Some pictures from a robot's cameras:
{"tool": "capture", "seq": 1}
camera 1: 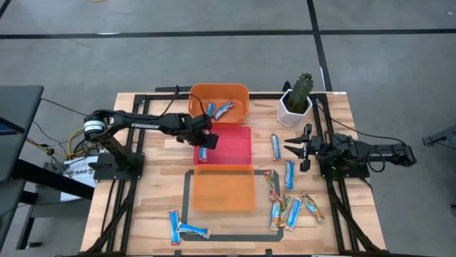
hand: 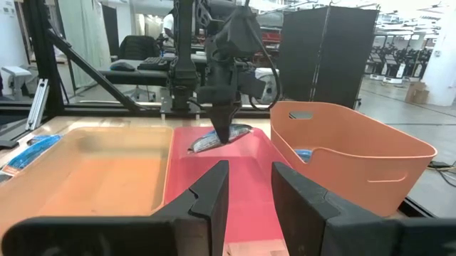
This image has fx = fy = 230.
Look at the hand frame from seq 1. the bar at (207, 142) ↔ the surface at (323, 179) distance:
225 mm.
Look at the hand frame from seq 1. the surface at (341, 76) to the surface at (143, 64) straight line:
2402 mm.
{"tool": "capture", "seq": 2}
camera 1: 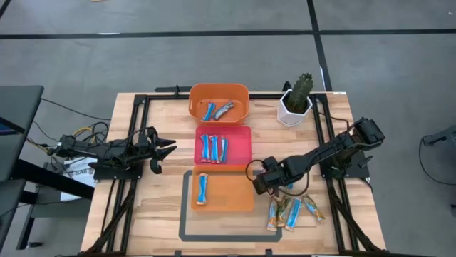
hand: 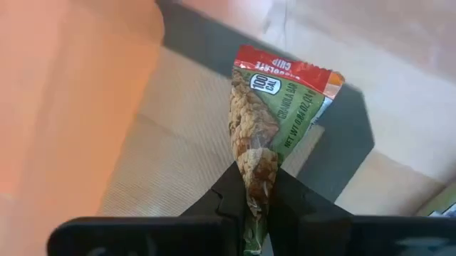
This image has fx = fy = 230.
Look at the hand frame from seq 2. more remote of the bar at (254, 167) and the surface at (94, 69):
The surface at (94, 69).
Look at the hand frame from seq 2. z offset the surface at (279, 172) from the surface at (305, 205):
27 mm.
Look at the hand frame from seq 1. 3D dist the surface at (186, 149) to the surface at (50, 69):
464 mm.
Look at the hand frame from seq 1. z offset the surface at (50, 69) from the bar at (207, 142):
161 mm.
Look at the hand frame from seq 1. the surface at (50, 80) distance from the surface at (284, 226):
765 mm.
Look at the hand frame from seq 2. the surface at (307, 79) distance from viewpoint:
88 mm.
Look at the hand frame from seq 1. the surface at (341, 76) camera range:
2749 mm.
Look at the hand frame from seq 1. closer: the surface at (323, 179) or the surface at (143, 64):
The surface at (323, 179).
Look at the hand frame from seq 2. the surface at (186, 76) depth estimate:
132 mm.
